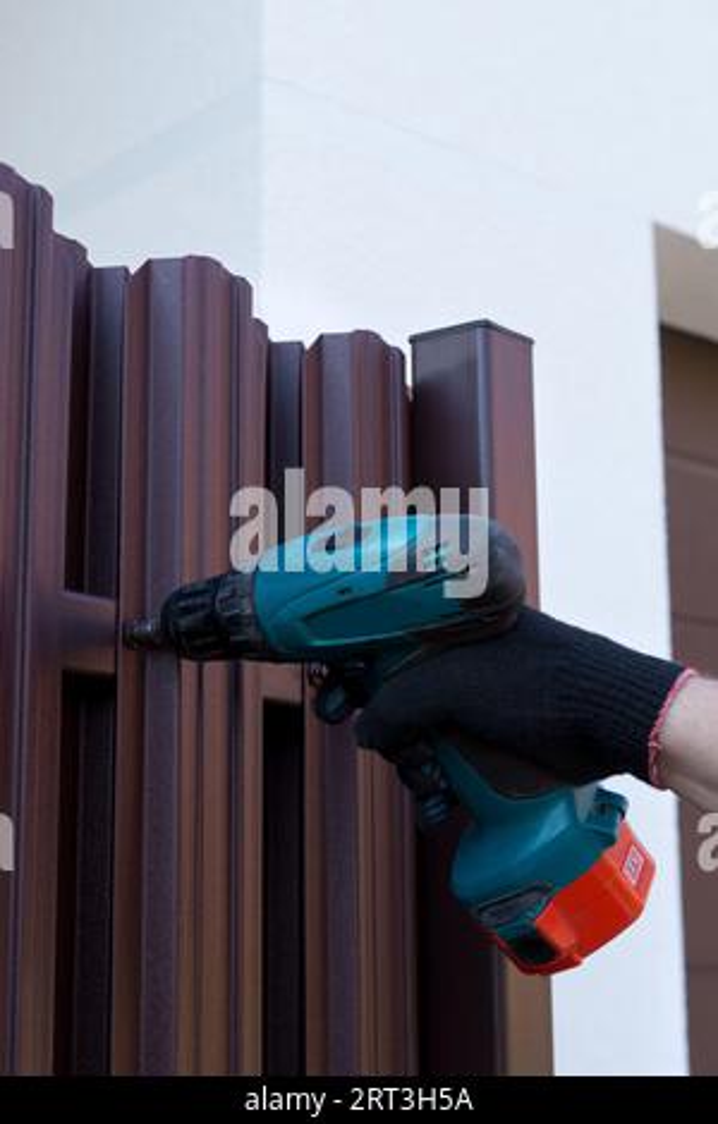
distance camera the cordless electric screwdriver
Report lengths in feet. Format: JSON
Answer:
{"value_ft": 4.2}
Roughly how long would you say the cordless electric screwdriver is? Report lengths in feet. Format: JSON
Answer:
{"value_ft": 0.9}
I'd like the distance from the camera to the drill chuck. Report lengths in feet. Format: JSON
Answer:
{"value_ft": 4.3}
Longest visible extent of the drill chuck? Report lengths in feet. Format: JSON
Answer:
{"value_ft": 0.2}
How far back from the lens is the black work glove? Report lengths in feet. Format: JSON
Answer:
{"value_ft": 4.2}
